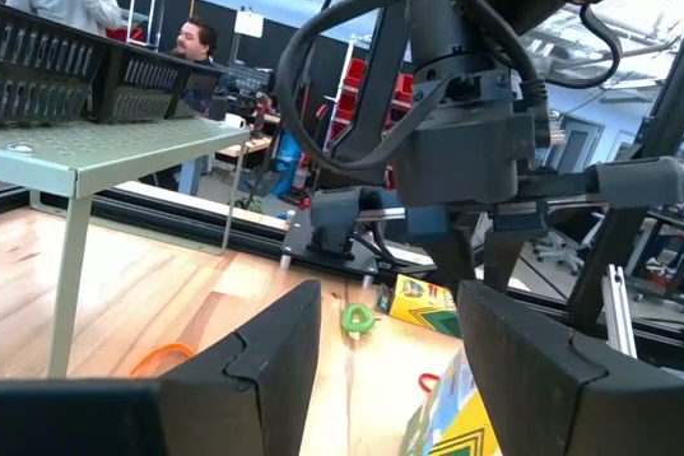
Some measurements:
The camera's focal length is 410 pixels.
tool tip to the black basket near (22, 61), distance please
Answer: Approximately 204 millimeters.
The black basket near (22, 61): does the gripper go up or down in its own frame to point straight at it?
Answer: Up.
